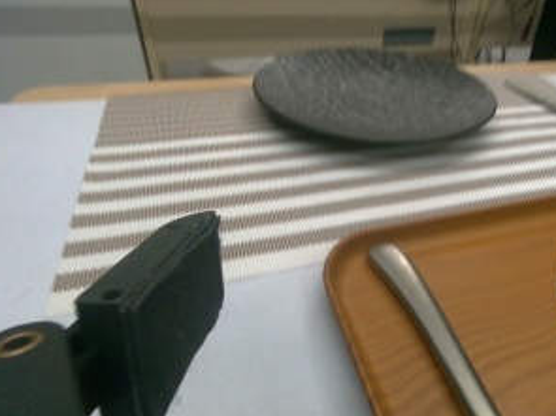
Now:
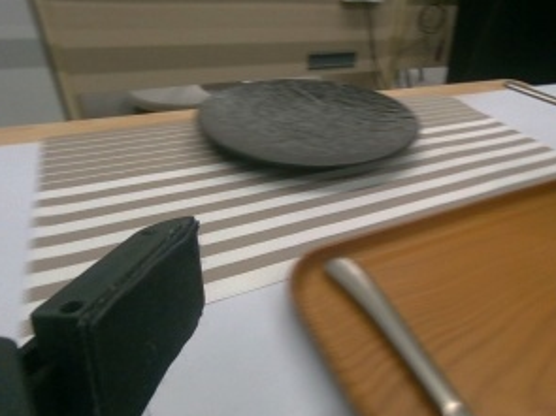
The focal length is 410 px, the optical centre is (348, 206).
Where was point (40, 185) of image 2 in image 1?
[96, 141]
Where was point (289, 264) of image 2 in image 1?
[331, 246]
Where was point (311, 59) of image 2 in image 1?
[388, 34]
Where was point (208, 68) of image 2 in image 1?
[284, 40]
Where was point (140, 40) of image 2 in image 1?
[221, 10]
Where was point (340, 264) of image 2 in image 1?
[386, 251]
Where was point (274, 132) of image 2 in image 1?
[334, 102]
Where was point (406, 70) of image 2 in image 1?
[488, 50]
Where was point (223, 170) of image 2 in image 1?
[276, 138]
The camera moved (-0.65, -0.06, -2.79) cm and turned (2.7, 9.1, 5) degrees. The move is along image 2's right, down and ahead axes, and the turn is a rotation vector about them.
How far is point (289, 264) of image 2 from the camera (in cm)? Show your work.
Match in image 1: (331, 246)
Lens distortion: small
Without the rotation = (331, 246) rotated by (-2.7, -9.1, -5) degrees = (269, 271)
Shift in x = 269 − 289 = -20 px
Pixels from centre = 269 − 348 = -79 px
Depth = (focal length × move right − pixels from centre × move ahead) ÷ shift = (410 × (-0.65) − (-79) × (-2.79)) ÷ (-20) = (-266.5 − 220.41) ÷ (-20) = -486.91 ÷ (-20) = 24.3 cm
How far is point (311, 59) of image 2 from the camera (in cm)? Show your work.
Match in image 1: (388, 34)
Lens distortion: small
Without the rotation = (388, 34) rotated by (-2.7, -9.1, -5) degrees = (309, 56)
Shift in y = 56 − 59 = -3 px, too small to triangulate
Estimated depth ≈ 154.4 cm
